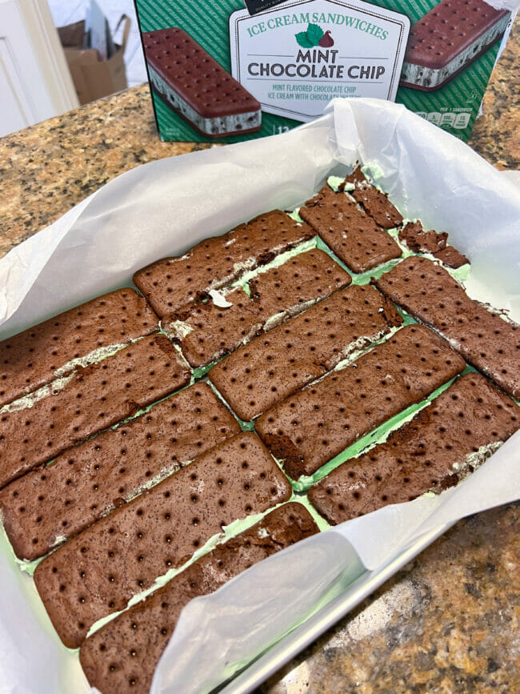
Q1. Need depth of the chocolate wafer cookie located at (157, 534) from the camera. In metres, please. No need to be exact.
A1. 0.31 m

